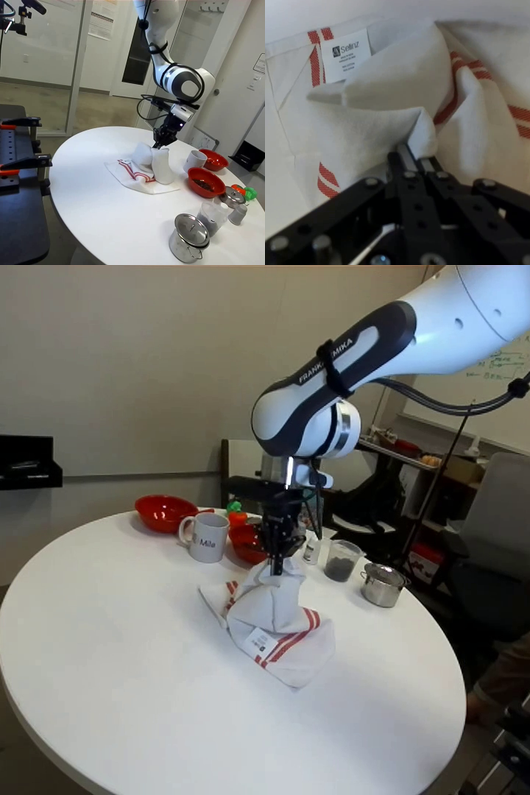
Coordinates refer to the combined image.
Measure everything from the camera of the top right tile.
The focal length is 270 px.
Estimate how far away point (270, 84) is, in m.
0.299
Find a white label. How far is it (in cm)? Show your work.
Pixel: (345, 55)
Opposite edges: (323, 64), (371, 48)
Size in pixels = sqrt((371 - 323)^2 + (64 - 48)^2) = 51 px
Real size: about 5.1 cm
Distance from the camera = focal length * real size / size in pixels = 270 * 5.1 / 51 = 27.0 cm
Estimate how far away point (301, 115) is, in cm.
30.1
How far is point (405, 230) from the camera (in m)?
0.087
